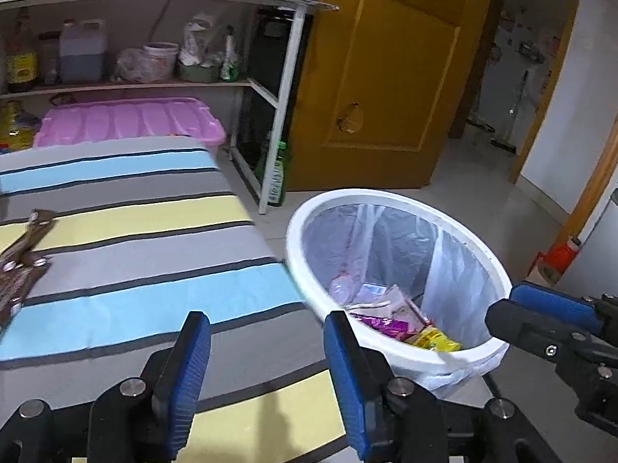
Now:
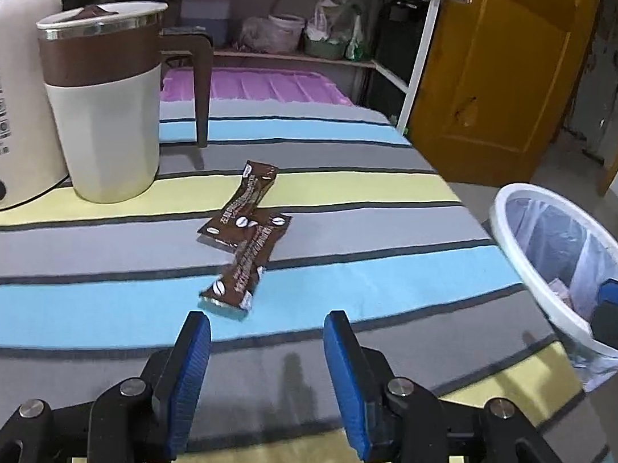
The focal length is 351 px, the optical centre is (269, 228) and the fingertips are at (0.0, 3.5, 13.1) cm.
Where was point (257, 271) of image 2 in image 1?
[11, 307]
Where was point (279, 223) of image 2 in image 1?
[39, 264]
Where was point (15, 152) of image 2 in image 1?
out of view
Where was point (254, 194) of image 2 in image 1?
[24, 240]
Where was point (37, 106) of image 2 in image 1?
out of view
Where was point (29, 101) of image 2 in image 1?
out of view
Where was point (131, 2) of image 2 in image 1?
out of view
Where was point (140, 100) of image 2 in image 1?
out of view
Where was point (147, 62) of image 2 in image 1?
out of view
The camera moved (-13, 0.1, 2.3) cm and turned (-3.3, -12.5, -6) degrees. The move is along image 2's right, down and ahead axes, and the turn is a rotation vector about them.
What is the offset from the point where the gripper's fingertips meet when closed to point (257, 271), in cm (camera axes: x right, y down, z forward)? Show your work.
Same point in image 1: (11, 307)
Lens distortion: too large to triangulate
Depth by eye ≈ 20.4 cm
Right of the camera = (x - centre x) * depth / focal length = (257 - 269) * 20.4 / 351 = -0.7 cm
Down from the camera = (y - centre y) * depth / focal length = (271 - 228) * 20.4 / 351 = 2.5 cm
Offset = (right, down, depth) - fingertips = (-0.7, 2.5, 20.4) - (0.0, 3.5, 13.1) = (-0.7, -1.0, 7.3) cm
If I closed now, would that point be between the fingertips? no
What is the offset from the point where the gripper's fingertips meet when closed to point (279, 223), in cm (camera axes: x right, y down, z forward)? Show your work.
Same point in image 1: (39, 264)
Lens distortion: too large to triangulate
Depth by eye ≈ 23.5 cm
Right of the camera = (x - centre x) * depth / focal length = (279 - 269) * 23.5 / 351 = 0.7 cm
Down from the camera = (y - centre y) * depth / focal length = (223 - 228) * 23.5 / 351 = -0.3 cm
Offset = (right, down, depth) - fingertips = (0.7, -0.3, 23.5) - (0.0, 3.5, 13.1) = (0.7, -3.8, 10.4) cm
If I closed now, would that point be between the fingertips? no
